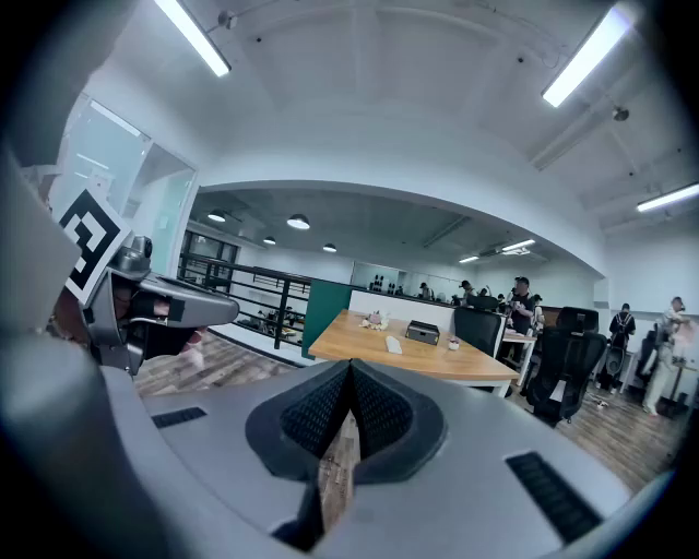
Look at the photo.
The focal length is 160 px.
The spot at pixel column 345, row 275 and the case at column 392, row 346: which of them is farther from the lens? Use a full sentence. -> Of the spot at pixel column 345, row 275 and the case at column 392, row 346, the one sitting further away is the spot at pixel column 345, row 275.
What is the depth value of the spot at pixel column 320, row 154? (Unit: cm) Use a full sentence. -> The spot at pixel column 320, row 154 has a depth from the camera of 176.3 cm.
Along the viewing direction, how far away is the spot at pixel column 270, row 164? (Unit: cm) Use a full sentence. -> From the viewpoint of this photo, the spot at pixel column 270, row 164 is 182.7 cm away.
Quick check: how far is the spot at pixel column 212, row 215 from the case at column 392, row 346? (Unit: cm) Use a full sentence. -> In the real scene, the spot at pixel column 212, row 215 and the case at column 392, row 346 are separated by 549.6 cm, point to point.
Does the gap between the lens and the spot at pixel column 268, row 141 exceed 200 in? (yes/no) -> no
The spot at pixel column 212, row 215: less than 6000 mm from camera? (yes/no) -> yes
